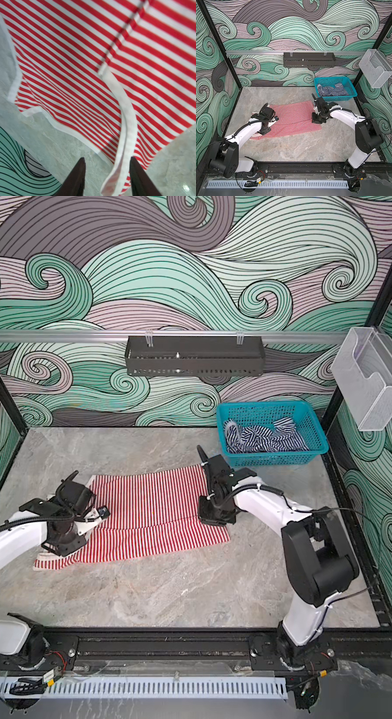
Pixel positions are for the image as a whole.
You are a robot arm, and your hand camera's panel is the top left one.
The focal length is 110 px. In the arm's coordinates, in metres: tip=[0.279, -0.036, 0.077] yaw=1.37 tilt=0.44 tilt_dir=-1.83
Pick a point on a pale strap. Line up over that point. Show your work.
Pale strap: pixel (124, 120)
Going straight down, the gripper lands at: (127, 120)
Gap right in the image ≈ -0.004 m
Gap up in the image ≈ -0.002 m
Image right, in the arm's axes = (cos(yaw), sin(yaw)) = (cos(1.37), sin(1.37)) = (0.199, 0.980)
Image up, in the arm's axes = (-sin(yaw), cos(yaw)) = (-0.980, 0.199)
Move = gap right * image right + gap up * image up = -0.004 * (0.199, 0.980) + (-0.002) * (-0.980, 0.199) = (0.001, -0.004) m
Target = tip + move = (0.279, -0.036) + (0.001, -0.004) = (0.280, -0.040) m
Distance to move = sqrt(0.001^2 + (-0.004)^2) = 0.004 m
Lined up already (within 0.02 m)? 0.004 < 0.02, so yes
